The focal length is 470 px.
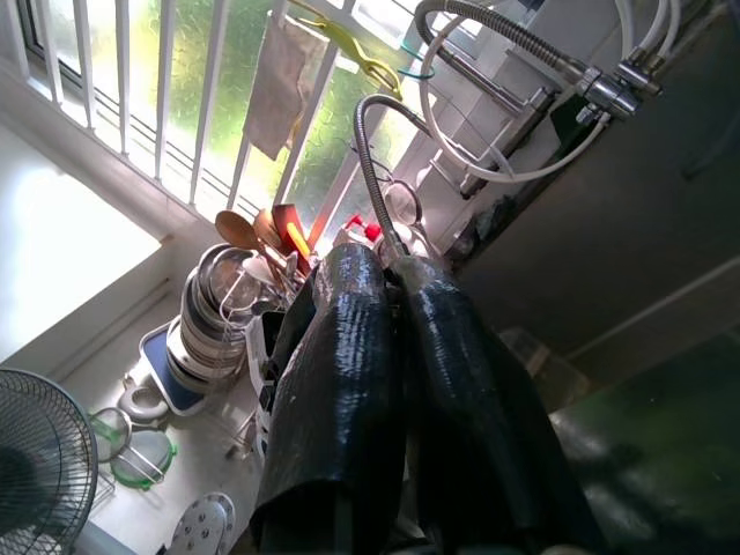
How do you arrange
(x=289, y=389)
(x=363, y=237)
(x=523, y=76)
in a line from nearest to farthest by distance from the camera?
(x=289, y=389), (x=523, y=76), (x=363, y=237)

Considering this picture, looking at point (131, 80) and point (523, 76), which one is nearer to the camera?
point (523, 76)

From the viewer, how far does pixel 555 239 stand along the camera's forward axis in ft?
1.984

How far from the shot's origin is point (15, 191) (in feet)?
3.425

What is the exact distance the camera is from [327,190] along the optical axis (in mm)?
884

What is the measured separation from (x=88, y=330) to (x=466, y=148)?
0.947 metres

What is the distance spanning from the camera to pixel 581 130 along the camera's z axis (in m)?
0.519

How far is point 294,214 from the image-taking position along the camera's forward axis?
0.919m

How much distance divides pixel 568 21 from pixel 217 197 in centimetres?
77.1

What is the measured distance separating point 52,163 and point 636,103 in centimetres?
123.1

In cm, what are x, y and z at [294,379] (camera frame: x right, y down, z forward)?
(-1.0, 1.5, 6.2)

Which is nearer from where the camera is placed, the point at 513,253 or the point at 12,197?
the point at 513,253

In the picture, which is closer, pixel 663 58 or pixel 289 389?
pixel 289 389

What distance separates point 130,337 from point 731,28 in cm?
129.3

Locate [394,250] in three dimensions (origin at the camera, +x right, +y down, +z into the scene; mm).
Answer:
(30, -23, 542)

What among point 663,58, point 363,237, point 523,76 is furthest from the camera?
point 363,237

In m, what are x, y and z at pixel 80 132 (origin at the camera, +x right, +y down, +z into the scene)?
(-0.665, -0.315, 1.053)

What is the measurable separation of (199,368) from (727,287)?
3.162ft

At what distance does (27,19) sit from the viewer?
100.9 centimetres

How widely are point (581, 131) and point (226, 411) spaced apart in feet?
3.373

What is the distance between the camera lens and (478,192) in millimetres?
648

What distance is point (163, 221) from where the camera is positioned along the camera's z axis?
1.111m

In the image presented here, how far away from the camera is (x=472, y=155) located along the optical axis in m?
0.637
